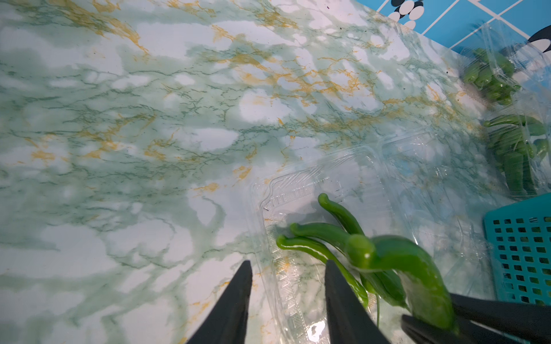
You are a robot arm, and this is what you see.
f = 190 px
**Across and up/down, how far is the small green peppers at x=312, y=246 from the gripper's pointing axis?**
Right: 2.7 cm / down: 6.5 cm

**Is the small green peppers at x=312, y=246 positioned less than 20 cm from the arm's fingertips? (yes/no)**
Yes

